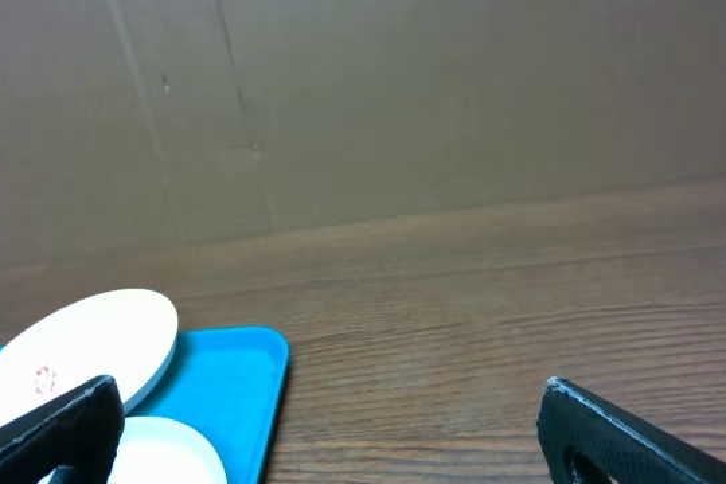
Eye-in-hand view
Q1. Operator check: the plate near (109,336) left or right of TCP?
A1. Left

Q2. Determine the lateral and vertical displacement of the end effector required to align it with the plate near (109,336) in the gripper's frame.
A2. 22.3 centimetres left and 20.0 centimetres down

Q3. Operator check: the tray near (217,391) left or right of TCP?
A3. Left

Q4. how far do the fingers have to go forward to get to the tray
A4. About 20.5 centimetres

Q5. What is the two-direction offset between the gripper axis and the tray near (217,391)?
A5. 9.4 centimetres left and 19.4 centimetres down

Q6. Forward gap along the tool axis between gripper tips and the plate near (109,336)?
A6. About 28.5 centimetres

